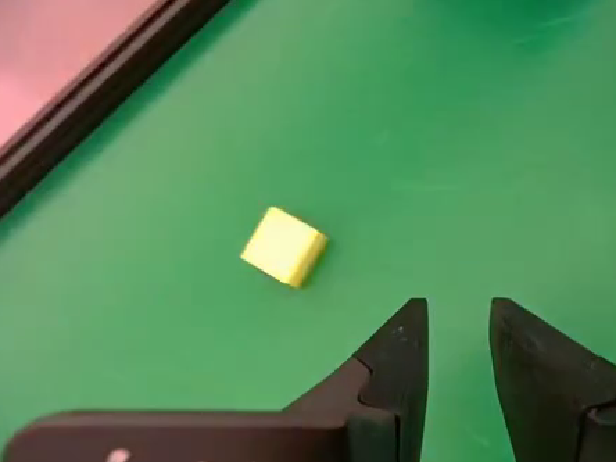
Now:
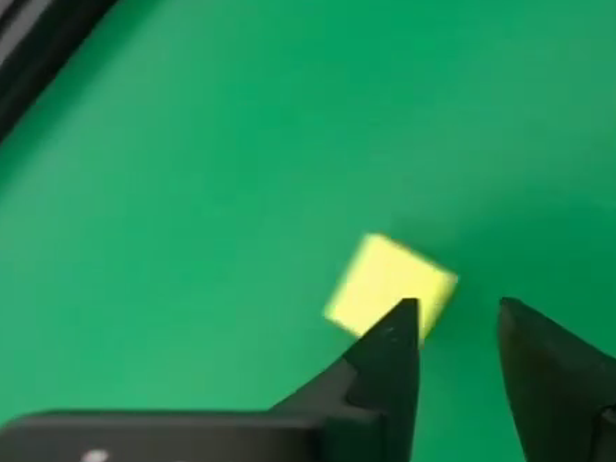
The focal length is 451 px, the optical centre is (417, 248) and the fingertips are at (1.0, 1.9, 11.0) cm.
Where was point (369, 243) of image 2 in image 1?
[269, 209]
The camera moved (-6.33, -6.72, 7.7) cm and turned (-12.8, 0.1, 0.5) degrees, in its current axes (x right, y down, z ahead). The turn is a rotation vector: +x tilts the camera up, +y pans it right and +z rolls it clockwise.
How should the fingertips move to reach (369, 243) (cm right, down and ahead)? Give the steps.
Match in image 1: (269, 209)
Lens distortion: small
With the camera's turn undone = (269, 209) rotated by (12.8, -0.1, -0.5) degrees = (261, 105)
Disparity in y = 105 - 243 = -138 px
Pixels from centre = 105 - 248 = -143 px
Depth = (focal length · move down - pixels from centre · move ahead) / disparity = (451 · (-6.72) - (-143) · 7.7) / (-138) = (-3030.72 - (-1101.1)) / (-138) = -1929.62 / (-138) = 14.0 cm
Right of the camera = (x - centre x) · depth / focal length = (369 - 417) · 14.0 / 451 = -1.5 cm
Down from the camera = (y - centre y) · depth / focal length = (243 - 248) · 14.0 / 451 = -0.2 cm
Offset = (right, down, depth) - fingertips = (-1.5, -0.2, 14.0) - (1.0, 1.9, 11.0) = (-2.5, -2.1, 3.0) cm
If I closed now, would that point be between the fingertips? no
